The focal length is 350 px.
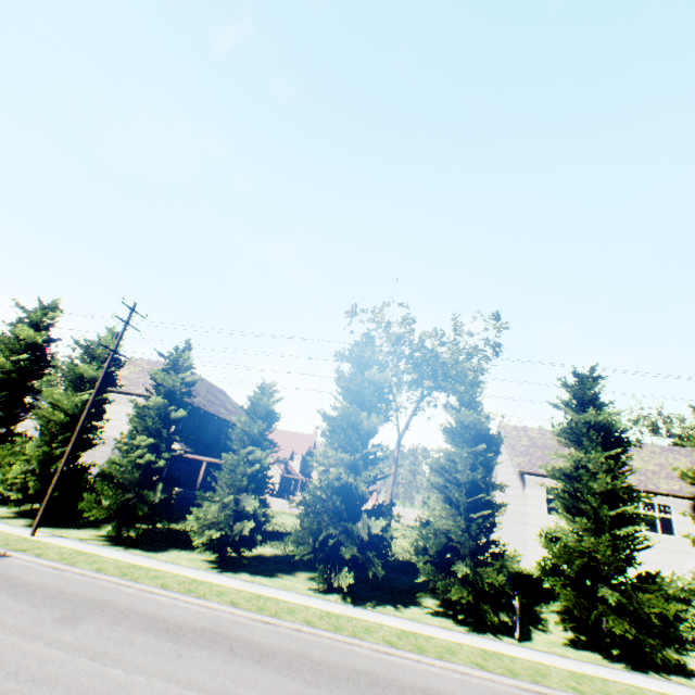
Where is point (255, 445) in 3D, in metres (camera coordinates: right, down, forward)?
(-4.80, 5.14, 18.19)

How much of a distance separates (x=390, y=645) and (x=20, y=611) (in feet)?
33.5

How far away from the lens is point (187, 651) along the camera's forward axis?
28.1 feet

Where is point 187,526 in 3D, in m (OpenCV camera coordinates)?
(-9.86, 11.00, 21.39)

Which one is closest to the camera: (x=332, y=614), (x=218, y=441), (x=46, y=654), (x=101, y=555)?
(x=46, y=654)

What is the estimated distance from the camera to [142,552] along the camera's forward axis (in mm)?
16266

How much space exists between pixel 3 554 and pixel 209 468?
19005 millimetres

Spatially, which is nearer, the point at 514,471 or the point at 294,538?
the point at 294,538

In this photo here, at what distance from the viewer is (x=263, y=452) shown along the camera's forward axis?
1761 cm

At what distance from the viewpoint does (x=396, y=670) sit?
373 inches

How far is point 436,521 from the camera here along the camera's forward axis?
16.1 m

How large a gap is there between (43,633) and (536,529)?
2570 cm

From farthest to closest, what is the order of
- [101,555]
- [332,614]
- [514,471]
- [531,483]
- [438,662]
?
[514,471] > [531,483] > [101,555] > [332,614] > [438,662]

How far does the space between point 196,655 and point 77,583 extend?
6026 mm

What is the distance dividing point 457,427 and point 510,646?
26.4 feet

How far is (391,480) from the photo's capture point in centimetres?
3484

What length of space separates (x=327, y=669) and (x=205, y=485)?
26.1 m

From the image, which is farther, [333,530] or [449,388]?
[449,388]

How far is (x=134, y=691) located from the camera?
6805 mm

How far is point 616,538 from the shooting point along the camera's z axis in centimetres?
1452

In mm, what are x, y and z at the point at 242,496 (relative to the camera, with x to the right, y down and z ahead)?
(-5028, 7164, 16672)

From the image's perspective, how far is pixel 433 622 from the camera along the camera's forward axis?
1374 centimetres

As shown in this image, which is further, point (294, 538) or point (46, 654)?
point (294, 538)
